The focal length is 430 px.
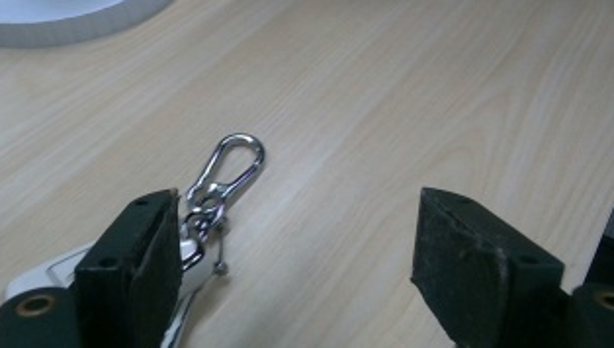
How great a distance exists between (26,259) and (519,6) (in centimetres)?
30.6

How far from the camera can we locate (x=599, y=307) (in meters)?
0.065

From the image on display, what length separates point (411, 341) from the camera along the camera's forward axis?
0.153m

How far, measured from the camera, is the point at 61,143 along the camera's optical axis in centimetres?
18.3

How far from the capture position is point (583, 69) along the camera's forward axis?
9.97 inches

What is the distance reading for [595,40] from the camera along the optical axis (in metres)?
0.271

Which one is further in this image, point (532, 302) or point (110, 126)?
point (110, 126)

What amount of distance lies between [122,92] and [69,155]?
0.140 feet

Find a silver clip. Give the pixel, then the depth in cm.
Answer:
[229,174], 18.4 cm

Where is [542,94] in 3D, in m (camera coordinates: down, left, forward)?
(-0.042, -0.124, 0.237)

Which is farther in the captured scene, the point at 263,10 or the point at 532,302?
the point at 263,10

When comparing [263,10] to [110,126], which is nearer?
[110,126]

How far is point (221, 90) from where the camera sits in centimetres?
21.2

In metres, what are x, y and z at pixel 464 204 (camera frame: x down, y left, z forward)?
(0.006, -0.033, 0.093)

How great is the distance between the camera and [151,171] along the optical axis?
7.10 inches

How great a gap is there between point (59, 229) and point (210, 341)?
0.076 m

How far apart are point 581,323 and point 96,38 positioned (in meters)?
0.241

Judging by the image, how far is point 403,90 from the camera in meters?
0.227
